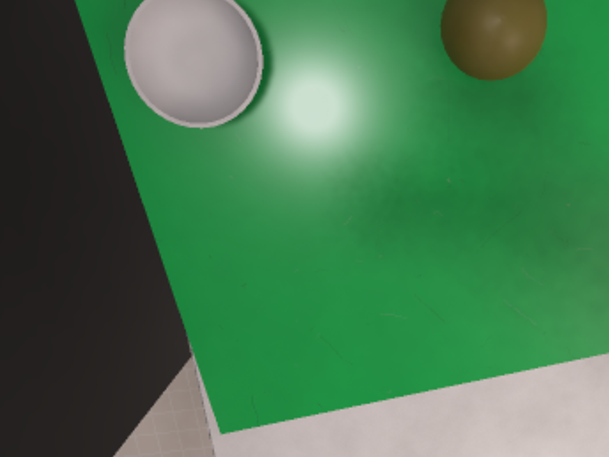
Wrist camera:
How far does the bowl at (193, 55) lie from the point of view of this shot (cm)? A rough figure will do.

I'd say 43 cm.

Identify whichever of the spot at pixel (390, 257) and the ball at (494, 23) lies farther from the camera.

The spot at pixel (390, 257), by depth.

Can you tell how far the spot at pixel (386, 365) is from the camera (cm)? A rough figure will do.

Maybe 46 cm.

